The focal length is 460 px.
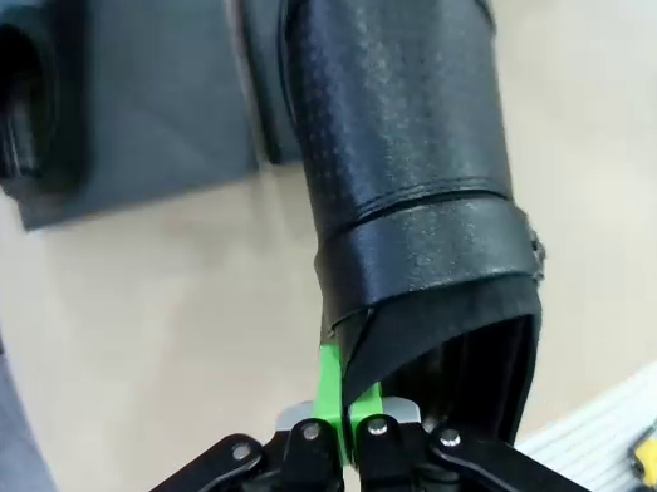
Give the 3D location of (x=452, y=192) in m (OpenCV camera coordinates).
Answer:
(0.032, -0.014, 0.115)

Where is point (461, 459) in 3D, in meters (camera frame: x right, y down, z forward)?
(0.030, 0.049, 0.093)

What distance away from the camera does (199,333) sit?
40.1 centimetres

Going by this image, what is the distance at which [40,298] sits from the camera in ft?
1.224

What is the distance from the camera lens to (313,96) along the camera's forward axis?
0.417ft

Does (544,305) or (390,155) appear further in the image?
(544,305)

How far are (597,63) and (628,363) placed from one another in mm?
402

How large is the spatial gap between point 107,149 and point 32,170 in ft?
0.302

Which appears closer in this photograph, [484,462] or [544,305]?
[484,462]

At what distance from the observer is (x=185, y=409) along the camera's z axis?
393mm

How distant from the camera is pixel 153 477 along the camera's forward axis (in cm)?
38.2

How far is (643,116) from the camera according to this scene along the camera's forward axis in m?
0.517

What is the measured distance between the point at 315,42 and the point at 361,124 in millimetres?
30

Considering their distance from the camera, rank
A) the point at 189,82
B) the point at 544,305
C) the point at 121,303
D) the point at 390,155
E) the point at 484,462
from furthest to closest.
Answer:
1. the point at 544,305
2. the point at 121,303
3. the point at 189,82
4. the point at 390,155
5. the point at 484,462

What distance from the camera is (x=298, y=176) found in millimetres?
424

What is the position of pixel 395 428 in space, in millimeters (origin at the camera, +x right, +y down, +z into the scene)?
(16, 46, 107)

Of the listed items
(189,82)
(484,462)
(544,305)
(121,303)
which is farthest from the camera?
(544,305)

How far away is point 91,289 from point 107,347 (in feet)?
0.182

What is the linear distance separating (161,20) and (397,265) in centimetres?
31.2

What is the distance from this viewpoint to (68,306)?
0.378 m

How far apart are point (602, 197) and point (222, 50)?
18.12 inches

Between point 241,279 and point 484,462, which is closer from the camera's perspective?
point 484,462

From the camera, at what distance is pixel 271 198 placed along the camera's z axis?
0.419 meters
